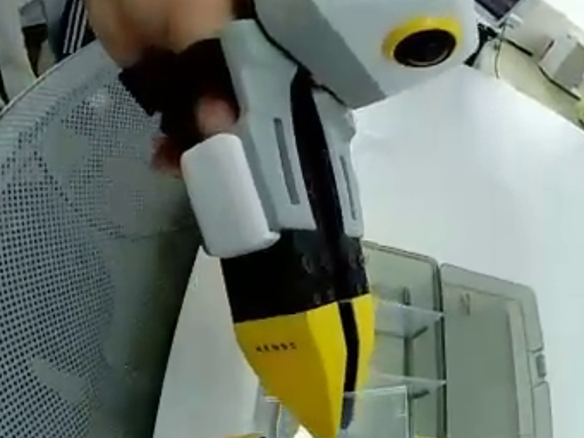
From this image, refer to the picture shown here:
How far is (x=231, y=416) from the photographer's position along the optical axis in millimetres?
224

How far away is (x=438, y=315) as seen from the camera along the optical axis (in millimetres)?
247

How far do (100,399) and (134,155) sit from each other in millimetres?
191

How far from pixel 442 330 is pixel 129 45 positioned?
0.874 feet

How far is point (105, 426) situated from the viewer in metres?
0.20

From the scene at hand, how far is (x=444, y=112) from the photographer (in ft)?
1.78

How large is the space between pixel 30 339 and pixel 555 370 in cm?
47.8

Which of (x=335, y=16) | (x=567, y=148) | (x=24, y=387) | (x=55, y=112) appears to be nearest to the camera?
(x=335, y=16)

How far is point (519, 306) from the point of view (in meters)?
0.29

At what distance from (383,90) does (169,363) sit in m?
0.23

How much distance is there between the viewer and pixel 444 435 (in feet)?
0.64

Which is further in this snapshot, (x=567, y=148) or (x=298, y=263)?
(x=567, y=148)

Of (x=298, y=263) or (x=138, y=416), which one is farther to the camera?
(x=138, y=416)

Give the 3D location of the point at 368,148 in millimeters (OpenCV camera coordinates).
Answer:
(92, -88, 432)

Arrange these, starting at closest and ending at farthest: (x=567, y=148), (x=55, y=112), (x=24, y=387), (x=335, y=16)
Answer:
(x=335, y=16)
(x=24, y=387)
(x=55, y=112)
(x=567, y=148)

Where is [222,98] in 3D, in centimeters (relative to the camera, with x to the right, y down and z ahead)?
(-1.9, -3.4, 9.5)

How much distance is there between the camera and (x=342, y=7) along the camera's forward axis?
0.288ft

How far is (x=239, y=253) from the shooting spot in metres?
0.09

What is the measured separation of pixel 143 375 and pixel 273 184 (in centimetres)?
21.5

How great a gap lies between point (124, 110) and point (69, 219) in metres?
0.09

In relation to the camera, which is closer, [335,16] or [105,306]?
[335,16]

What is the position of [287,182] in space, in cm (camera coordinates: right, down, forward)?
(-0.1, -1.0, 10.2)

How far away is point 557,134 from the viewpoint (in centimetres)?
66.1
